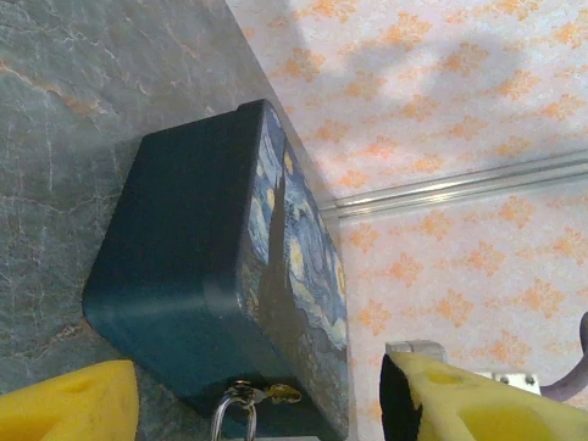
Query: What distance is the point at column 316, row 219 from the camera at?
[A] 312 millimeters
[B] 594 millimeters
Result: A
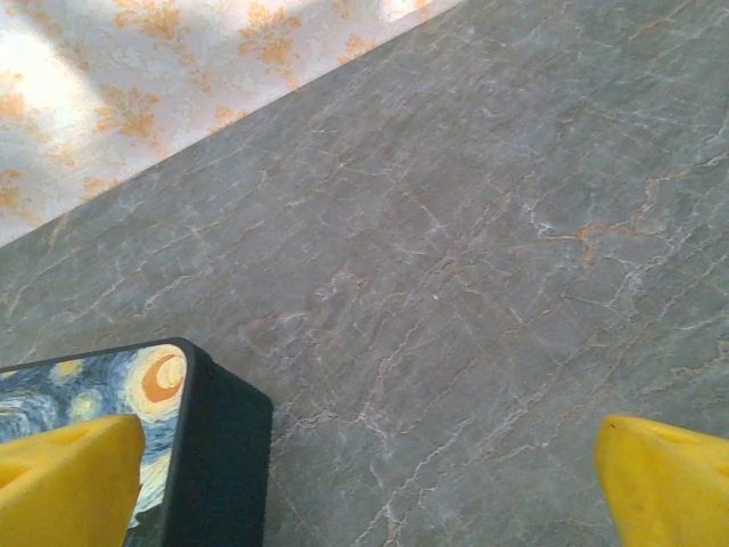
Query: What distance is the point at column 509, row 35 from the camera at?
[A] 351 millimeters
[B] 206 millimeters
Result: A
